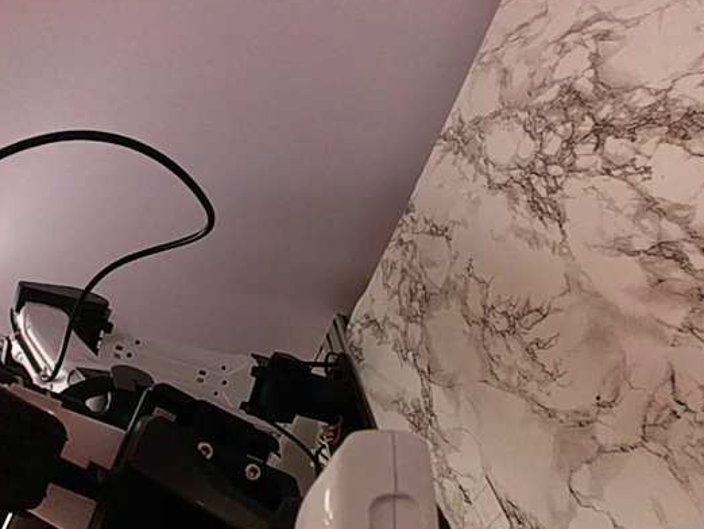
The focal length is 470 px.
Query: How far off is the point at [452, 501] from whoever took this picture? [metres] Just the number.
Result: 0.353
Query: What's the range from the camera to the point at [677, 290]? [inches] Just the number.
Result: 9.2
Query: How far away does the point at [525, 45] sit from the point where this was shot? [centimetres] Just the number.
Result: 51.3
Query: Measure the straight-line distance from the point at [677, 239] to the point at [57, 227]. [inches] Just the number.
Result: 32.6
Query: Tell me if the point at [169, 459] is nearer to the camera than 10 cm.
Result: no
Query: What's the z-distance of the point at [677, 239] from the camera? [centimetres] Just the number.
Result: 24.4
